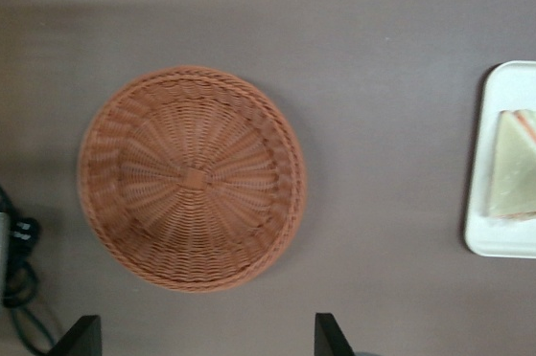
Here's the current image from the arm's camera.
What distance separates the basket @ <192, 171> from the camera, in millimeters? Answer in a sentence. The camera is separated from the basket @ <192, 171> by 509 mm.
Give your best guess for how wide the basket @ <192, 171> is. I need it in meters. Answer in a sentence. From the image, the width of the basket @ <192, 171> is estimated at 0.284 m.
